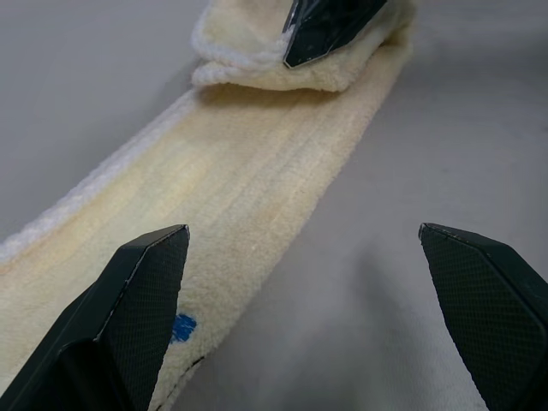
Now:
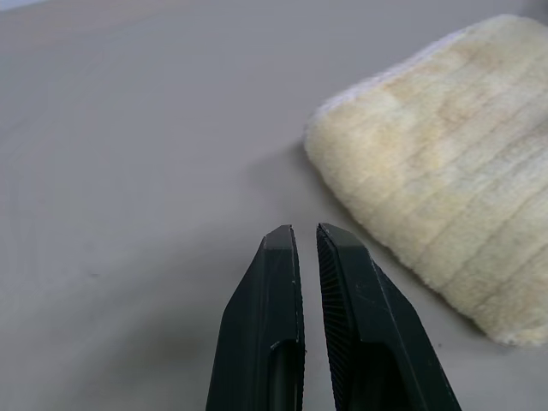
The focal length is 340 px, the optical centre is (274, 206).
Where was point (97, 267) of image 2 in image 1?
out of view
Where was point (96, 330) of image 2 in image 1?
out of view
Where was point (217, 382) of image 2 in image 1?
on the gripper
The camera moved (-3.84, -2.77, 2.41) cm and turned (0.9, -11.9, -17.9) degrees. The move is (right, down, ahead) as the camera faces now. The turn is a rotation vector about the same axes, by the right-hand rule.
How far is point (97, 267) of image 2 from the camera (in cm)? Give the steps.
Same point in image 1: out of view, so can't triangulate
Depth ≈ 15.1 cm
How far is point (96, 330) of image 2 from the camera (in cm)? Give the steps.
Same point in image 1: out of view, so can't triangulate
Depth ≈ 12.5 cm
